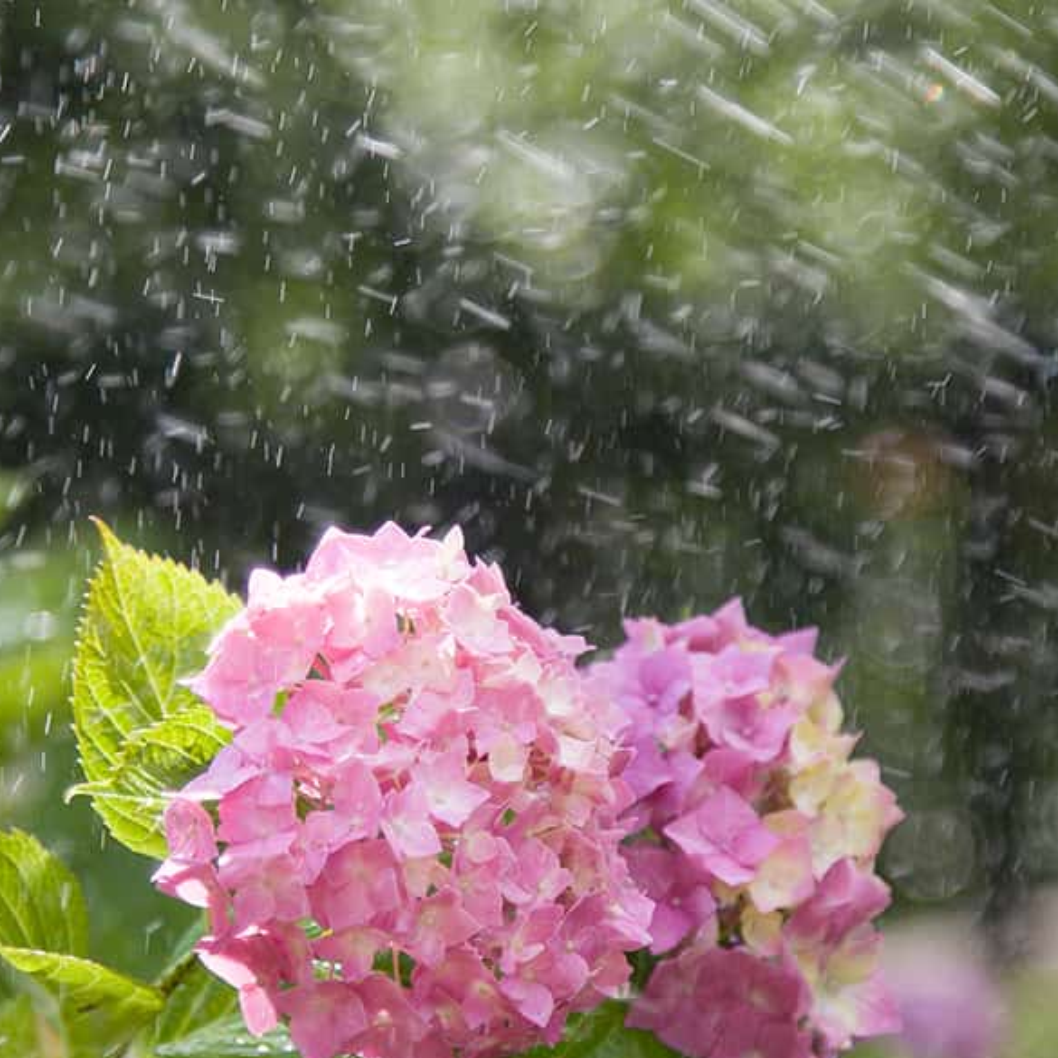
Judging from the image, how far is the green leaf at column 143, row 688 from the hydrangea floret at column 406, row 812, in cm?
About 11.9 cm.
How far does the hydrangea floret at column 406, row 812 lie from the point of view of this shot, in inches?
About 36.3 in.
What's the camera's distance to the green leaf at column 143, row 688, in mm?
About 1005 mm.
